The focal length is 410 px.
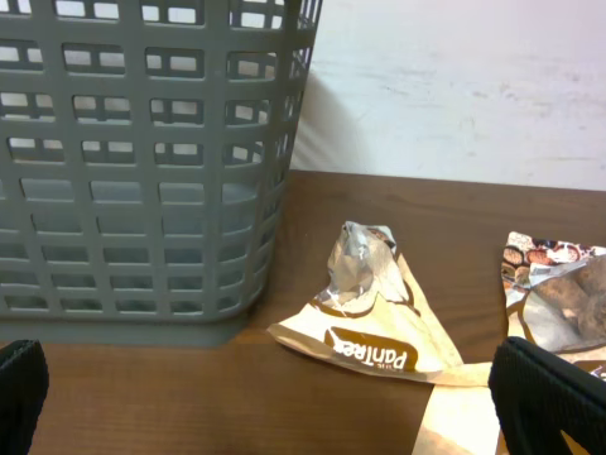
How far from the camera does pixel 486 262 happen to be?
1.513 ft

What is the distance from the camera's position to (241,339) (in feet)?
1.074

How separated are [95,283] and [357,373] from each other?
0.651 ft

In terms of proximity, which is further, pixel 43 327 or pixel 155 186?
pixel 43 327

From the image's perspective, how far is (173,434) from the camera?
253mm

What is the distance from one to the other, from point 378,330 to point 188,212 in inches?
6.50

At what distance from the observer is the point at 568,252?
1.386 feet

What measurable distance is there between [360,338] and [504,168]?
465 millimetres

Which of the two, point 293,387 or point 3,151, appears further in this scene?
point 293,387

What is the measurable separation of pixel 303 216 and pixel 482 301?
8.62 inches

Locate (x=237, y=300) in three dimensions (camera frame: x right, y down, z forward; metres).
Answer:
(-0.048, 0.054, 0.300)

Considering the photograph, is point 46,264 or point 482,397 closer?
point 46,264

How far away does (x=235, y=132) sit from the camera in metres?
0.211

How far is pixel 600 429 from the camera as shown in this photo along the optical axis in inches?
2.67

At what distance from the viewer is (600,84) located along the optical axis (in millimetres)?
583

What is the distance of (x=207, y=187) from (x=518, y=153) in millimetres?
558

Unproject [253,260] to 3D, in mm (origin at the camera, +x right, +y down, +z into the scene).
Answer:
(-35, 23, 284)

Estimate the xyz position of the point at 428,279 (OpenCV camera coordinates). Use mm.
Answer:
(125, 53, 422)

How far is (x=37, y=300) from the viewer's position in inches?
10.41

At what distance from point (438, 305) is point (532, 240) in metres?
0.140

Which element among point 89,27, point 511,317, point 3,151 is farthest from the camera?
point 511,317

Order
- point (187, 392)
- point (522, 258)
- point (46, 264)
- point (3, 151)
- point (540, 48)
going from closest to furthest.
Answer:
point (3, 151), point (46, 264), point (187, 392), point (522, 258), point (540, 48)

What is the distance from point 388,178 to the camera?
63.4 cm
